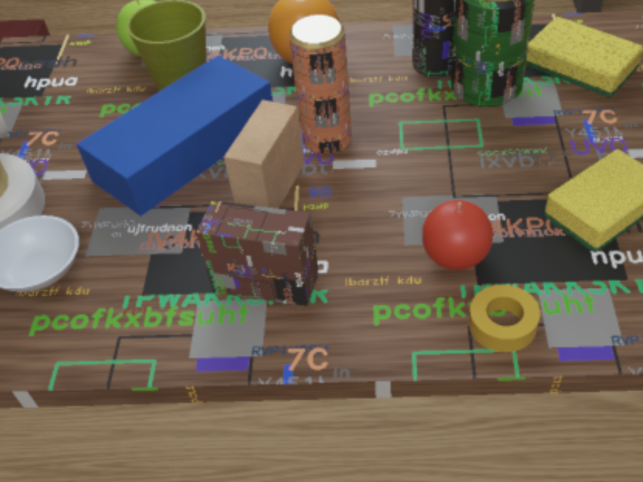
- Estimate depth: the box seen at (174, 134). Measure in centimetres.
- Depth: 79.1 centimeters.
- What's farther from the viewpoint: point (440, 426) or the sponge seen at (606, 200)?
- Point (440, 426) is farther.
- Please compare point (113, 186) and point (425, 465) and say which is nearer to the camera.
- Should be point (113, 186).
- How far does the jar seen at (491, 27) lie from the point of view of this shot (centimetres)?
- That's 78.6 centimeters.
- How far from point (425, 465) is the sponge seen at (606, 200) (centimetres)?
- Just about 82.0 centimeters.
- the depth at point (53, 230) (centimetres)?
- Depth: 76.1 centimeters.
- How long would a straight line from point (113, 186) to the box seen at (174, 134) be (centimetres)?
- Approximately 8.0 centimeters.
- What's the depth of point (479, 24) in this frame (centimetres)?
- About 78.8 centimeters.
